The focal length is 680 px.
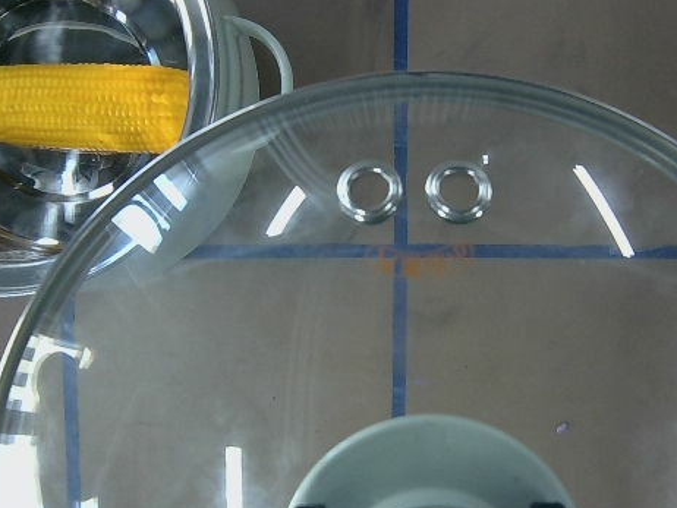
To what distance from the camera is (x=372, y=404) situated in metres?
0.48

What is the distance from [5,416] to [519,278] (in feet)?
1.18

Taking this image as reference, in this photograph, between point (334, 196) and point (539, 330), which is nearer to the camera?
point (334, 196)

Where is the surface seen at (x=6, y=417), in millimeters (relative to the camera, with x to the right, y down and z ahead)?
(-99, 49, 206)

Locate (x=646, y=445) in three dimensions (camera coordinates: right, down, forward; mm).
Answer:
(228, 142, 482)

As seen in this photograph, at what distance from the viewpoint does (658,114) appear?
0.47 metres

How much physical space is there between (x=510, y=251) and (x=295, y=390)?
183mm

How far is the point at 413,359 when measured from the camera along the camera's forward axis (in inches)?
19.20

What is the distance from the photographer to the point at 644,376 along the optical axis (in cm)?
48.1

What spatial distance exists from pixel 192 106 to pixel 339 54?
6.05 inches

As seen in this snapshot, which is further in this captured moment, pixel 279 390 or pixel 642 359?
pixel 642 359

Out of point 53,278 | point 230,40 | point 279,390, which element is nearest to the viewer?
point 53,278

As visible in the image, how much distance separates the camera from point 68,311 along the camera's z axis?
219 mm

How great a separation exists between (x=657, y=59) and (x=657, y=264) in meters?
0.14

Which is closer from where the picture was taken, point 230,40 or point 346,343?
point 230,40

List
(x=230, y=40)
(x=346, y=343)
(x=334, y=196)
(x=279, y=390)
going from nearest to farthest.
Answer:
1. (x=334, y=196)
2. (x=230, y=40)
3. (x=279, y=390)
4. (x=346, y=343)

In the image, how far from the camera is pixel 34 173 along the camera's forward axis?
458 millimetres

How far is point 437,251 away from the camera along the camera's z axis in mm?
479

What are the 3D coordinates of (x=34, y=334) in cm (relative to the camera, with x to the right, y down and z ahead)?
(-9.2, 2.5, 21.1)

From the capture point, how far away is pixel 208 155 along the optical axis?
0.697ft

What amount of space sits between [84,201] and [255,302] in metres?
0.16

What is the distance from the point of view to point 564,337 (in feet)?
1.58

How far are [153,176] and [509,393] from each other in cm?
35.4
